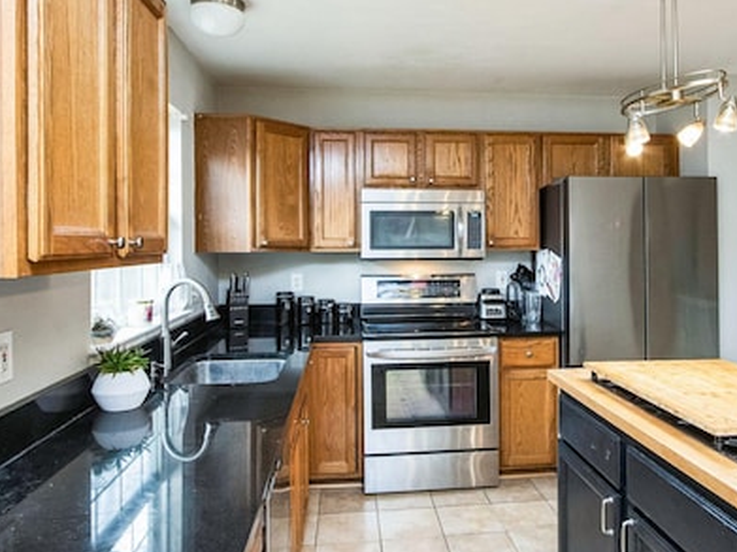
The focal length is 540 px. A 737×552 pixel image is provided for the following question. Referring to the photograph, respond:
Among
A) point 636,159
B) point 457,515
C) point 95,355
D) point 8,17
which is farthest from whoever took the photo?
point 636,159

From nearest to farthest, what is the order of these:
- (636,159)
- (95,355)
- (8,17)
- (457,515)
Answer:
(8,17) < (95,355) < (457,515) < (636,159)

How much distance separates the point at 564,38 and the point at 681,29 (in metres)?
0.55

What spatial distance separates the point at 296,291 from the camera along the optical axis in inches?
147

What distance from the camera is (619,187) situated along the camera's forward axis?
9.70ft

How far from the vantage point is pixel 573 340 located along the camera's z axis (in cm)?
301

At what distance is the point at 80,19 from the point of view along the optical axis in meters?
1.10

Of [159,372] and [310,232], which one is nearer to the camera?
[159,372]

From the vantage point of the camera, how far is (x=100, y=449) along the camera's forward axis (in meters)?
1.49

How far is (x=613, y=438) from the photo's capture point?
155cm

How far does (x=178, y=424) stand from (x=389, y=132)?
2.25m

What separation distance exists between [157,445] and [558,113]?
130 inches

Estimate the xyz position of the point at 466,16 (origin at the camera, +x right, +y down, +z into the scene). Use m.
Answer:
(0.45, -1.19, 2.38)

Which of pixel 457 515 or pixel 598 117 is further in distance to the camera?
pixel 598 117

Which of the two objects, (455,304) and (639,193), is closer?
(639,193)

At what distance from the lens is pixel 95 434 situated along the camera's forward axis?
1.61 m

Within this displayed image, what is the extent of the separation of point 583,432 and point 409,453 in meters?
1.53

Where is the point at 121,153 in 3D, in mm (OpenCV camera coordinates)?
(-553, -280, 1265)

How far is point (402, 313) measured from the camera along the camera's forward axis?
3623 millimetres

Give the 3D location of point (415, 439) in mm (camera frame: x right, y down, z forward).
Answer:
(280, 928, 3126)

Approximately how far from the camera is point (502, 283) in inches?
147

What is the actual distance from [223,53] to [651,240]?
8.60 feet

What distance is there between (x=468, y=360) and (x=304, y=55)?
6.37ft
